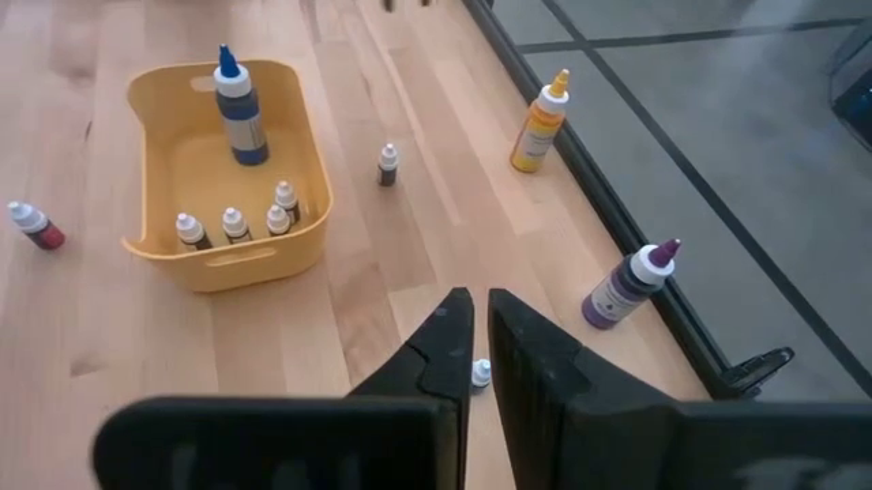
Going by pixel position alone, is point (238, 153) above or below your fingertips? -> Above.
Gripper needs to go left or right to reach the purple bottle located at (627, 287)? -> Right.
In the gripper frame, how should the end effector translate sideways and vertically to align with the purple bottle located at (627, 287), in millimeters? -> Right by 140 millimeters, down by 97 millimeters.
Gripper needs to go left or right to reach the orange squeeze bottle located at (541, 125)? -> Right.
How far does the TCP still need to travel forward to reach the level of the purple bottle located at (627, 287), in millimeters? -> ~215 millimeters.
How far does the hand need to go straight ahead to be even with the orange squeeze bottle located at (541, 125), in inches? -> ~14.1 inches.
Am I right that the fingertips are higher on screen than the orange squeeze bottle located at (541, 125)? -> No.
